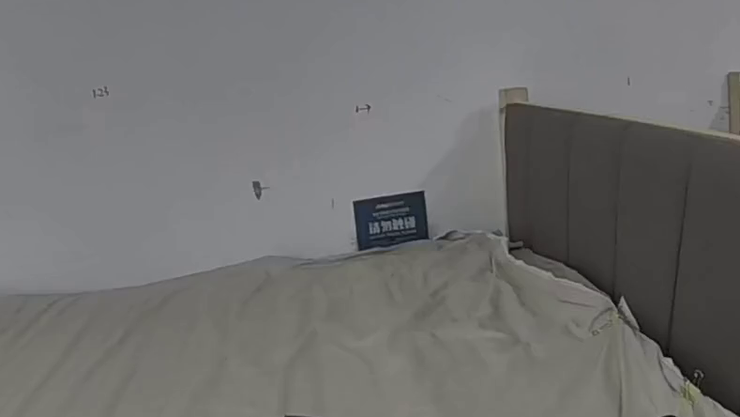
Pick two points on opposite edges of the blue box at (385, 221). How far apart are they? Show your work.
Real size ~ 18.1 cm
Opposite edges: (355, 226), (426, 215)
Size in pixels = sqrt((426 - 355)**2 + (226 - 215)**2) = 72 px
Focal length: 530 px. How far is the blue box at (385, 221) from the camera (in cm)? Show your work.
Distance from the camera = focal length * real size / size in pixels = 530 * 18.1 / 72 = 133.2 cm
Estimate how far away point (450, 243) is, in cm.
117.9
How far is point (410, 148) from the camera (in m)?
1.262
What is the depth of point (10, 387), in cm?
77.5
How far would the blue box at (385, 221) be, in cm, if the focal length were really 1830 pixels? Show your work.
Distance from the camera = focal length * real size / size in pixels = 1830 * 18.1 / 72 = 460.0 cm
